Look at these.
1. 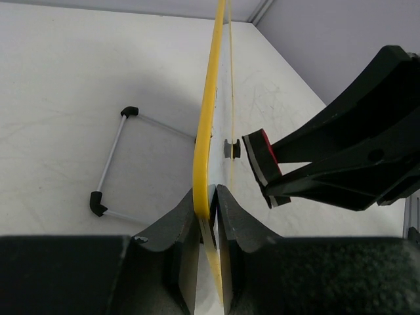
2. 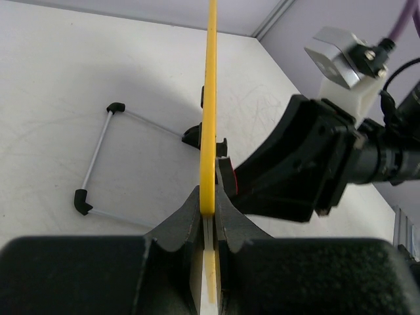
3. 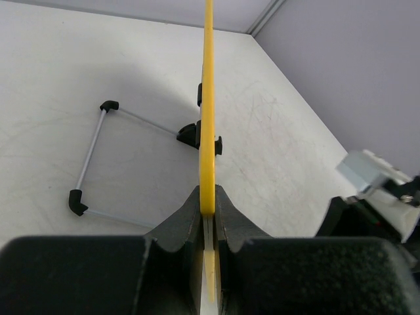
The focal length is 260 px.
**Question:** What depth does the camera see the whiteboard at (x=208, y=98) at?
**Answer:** 0.124 m

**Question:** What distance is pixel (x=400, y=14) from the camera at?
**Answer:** 0.663 m

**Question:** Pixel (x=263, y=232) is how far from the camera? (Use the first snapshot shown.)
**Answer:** 0.081 m

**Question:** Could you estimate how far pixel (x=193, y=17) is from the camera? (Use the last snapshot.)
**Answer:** 0.616 m

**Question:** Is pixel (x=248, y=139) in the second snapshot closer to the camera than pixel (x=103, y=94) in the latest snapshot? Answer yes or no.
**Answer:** no

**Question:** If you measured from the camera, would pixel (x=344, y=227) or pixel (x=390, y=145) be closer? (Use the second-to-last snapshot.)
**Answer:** pixel (x=390, y=145)

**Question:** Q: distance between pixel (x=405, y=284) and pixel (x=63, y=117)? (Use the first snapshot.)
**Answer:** 0.329 m

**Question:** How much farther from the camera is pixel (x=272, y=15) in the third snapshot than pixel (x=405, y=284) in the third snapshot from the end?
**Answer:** 0.809 m

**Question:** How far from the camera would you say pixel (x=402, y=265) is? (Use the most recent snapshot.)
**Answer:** 0.031 m

